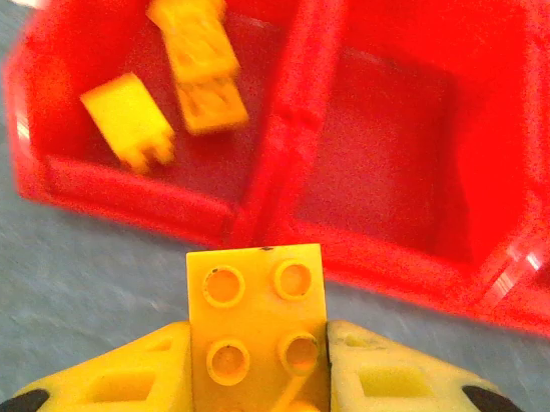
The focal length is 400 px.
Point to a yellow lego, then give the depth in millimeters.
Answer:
(257,308), 89 millimeters

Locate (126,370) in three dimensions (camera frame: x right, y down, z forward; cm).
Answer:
(-2.7, 3.0, 7.0)

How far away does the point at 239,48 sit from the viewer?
0.265 meters

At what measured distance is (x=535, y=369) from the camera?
24.4cm

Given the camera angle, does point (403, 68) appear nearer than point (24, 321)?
No

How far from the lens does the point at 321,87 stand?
0.178 metres

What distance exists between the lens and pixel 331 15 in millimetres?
191

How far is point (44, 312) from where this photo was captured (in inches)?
7.96

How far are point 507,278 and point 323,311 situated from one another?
0.488 ft

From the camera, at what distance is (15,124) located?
0.166 metres

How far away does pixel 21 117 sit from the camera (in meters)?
0.164

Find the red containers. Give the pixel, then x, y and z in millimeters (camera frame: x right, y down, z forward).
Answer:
(296, 128), at (9, -34, 170)

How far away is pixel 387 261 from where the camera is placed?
20.0 centimetres

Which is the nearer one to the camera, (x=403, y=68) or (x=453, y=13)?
(x=453, y=13)

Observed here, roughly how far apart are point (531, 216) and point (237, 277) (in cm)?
15.5

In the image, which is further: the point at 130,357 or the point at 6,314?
the point at 6,314

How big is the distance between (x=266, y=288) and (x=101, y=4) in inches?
7.41

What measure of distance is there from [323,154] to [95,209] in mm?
140

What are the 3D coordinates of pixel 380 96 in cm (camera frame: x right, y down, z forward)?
(7.4, -7.7, 27.7)
